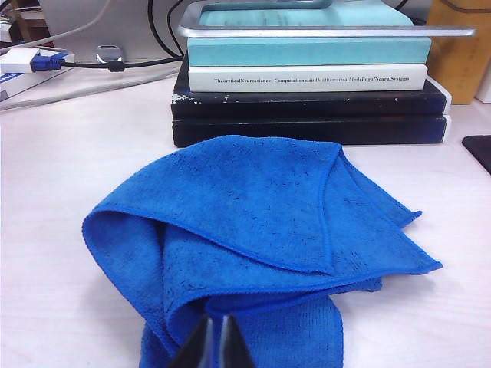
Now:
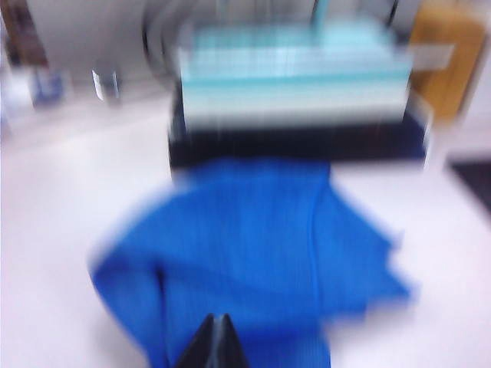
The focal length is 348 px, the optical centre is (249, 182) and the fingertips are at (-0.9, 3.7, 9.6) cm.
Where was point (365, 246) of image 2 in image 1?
[381, 220]
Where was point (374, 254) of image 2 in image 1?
[390, 228]
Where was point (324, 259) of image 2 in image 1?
[336, 230]
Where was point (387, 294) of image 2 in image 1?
[407, 267]
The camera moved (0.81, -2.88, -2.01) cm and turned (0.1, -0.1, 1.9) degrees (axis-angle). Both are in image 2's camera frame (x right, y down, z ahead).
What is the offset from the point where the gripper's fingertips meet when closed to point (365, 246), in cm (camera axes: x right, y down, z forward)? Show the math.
Match in image 1: (381, 220)
Lens distortion: small
Corrected for the turn = (381, 220) rotated by (-0.1, 0.1, -1.9) degrees = (383, 216)
Disparity in y = 216 - 246 = -30 px
Pixels from centre = 216 - 182 = 34 px
Depth = (focal length * move down - pixels from centre * move ahead) / disparity = (348 * (-2.88) - 34 * (-2.01)) / (-30) = (-1002.24 - (-68.34)) / (-30) = -933.9 / (-30) = 31.1 cm
Right of the camera = (x - centre x) * depth / focal length = (365 - 249) * 31.1 / 348 = 10.4 cm
Down from the camera = (y - centre y) * depth / focal length = (246 - 182) * 31.1 / 348 = 5.7 cm
From the fingertips = (right, down, depth) - fingertips = (10.4, 5.7, 31.1) - (-0.9, 3.7, 9.6) = (11.3, 2.0, 21.5) cm
Between the fingers? no
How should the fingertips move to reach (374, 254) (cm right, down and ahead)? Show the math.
Match in image 1: (390, 228)
Lens distortion: small
Corrected for the turn = (390, 228) rotated by (-0.1, 0.1, -1.9) degrees = (392, 224)
Disparity in y = 224 - 254 = -30 px
Pixels from centre = 224 - 182 = 42 px
Depth = (focal length * move down - pixels from centre * move ahead) / disparity = (348 * (-2.88) - 42 * (-2.01)) / (-30) = (-1002.24 - (-84.42)) / (-30) = -917.82 / (-30) = 30.6 cm
Right of the camera ≈ 10.8 cm
Down from the camera ≈ 6.3 cm
From the fingertips = (right, down, depth) - fingertips = (10.8, 6.3, 30.6) - (-0.9, 3.7, 9.6) = (11.7, 2.6, 21.0) cm
Between the fingers? no
